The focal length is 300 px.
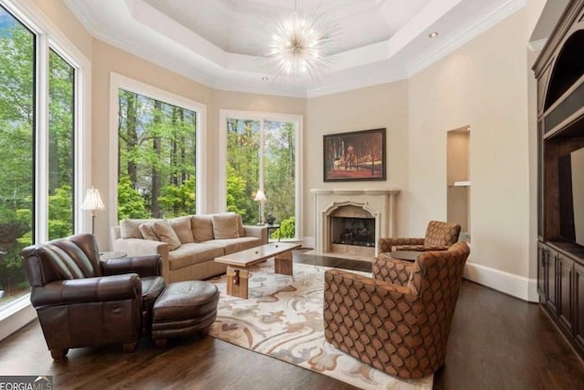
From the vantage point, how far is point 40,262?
2354 mm

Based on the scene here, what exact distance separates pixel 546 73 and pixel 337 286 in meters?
3.17

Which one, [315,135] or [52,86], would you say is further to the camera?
[315,135]

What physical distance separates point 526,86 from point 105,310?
5064mm

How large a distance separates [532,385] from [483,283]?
97.0 inches

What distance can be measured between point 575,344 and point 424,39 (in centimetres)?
445

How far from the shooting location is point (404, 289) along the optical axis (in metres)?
2.09

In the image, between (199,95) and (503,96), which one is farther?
(199,95)

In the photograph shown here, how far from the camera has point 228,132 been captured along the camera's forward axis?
677cm

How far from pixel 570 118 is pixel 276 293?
3.50 m

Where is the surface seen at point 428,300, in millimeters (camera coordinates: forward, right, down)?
(2038, 921, 717)

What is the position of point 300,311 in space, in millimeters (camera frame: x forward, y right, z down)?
(3361, 101, 1294)

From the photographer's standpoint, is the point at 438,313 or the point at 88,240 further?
the point at 88,240

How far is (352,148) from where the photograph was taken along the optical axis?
6630 mm

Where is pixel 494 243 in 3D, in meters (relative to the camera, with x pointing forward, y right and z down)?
(4.17, 2.80, 0.67)

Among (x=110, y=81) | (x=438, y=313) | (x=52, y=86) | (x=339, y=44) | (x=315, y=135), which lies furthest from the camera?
(x=315, y=135)

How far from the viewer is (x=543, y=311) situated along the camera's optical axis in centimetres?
331

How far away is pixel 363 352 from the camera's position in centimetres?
231

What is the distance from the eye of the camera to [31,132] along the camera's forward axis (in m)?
3.28

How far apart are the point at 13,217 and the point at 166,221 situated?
6.16ft

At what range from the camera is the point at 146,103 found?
5.37m

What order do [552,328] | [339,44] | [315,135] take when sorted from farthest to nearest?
[315,135] → [339,44] → [552,328]

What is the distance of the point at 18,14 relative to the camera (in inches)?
118
